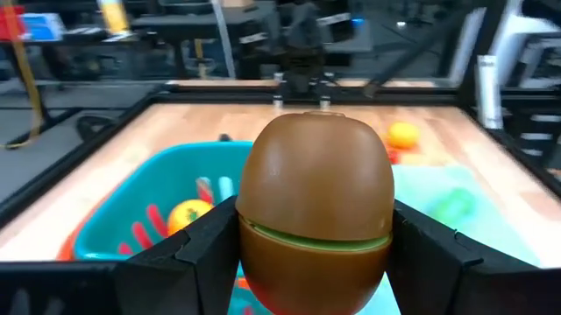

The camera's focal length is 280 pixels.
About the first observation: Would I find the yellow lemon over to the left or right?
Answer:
left
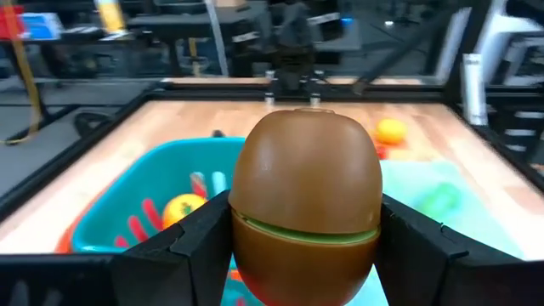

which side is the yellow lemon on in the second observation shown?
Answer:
left
